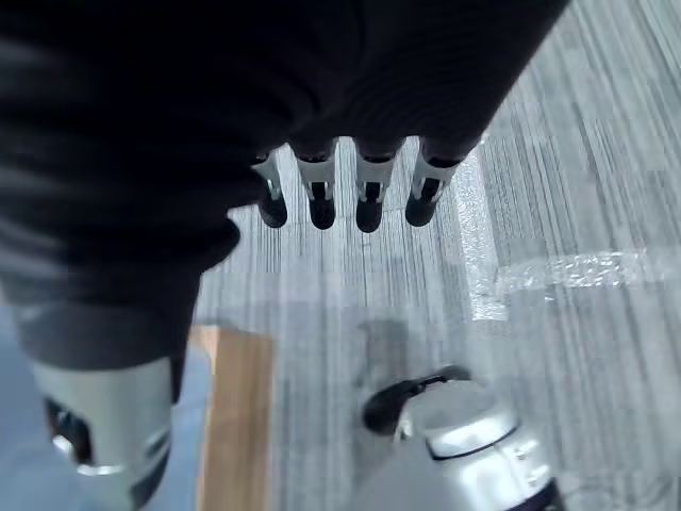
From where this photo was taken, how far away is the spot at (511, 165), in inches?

around 24.5 in

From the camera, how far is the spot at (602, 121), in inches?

around 23.0 in

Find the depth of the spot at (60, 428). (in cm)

around 6.8 cm

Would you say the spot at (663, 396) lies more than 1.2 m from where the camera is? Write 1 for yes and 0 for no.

0

